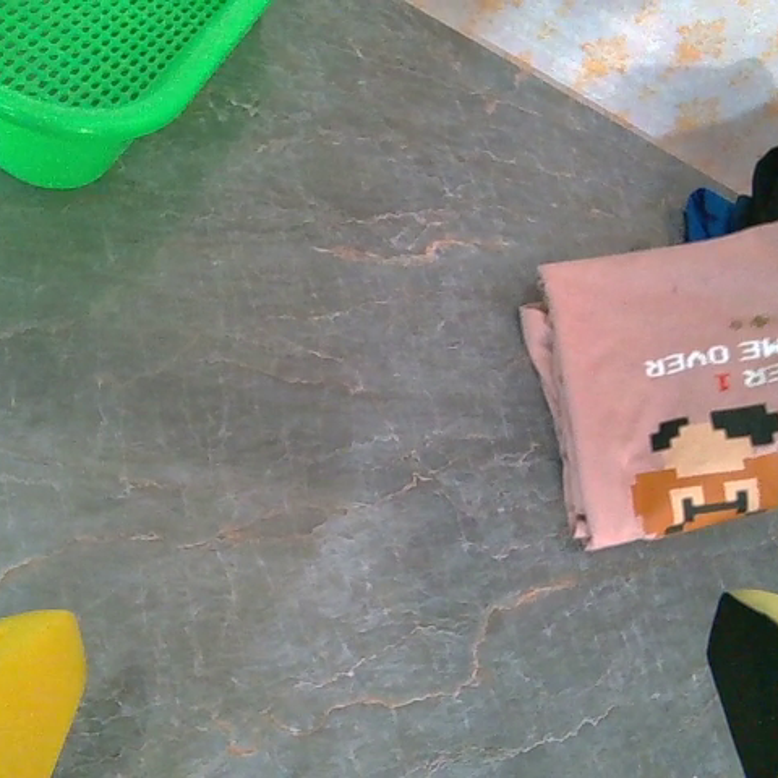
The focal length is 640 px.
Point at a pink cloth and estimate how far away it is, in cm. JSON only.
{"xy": [697, 417], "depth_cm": 43.5}
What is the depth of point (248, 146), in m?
0.438
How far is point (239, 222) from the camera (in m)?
0.411
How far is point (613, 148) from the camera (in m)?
0.677
